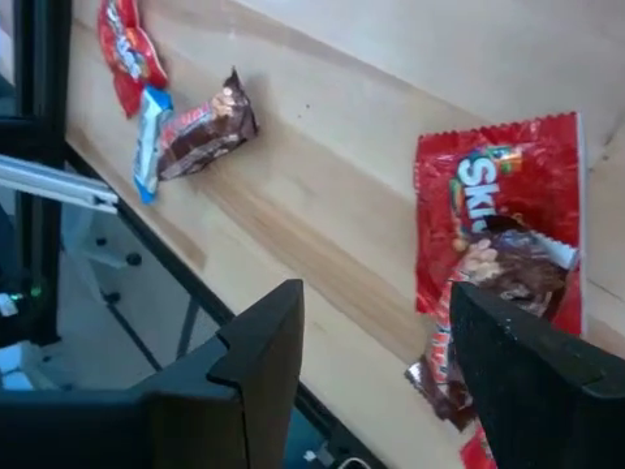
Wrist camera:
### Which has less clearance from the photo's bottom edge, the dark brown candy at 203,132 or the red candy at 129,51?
The dark brown candy

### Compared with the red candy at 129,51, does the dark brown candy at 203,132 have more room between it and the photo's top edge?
Yes

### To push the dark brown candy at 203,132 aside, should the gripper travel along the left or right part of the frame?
Left

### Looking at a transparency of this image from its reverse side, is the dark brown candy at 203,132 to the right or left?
Right

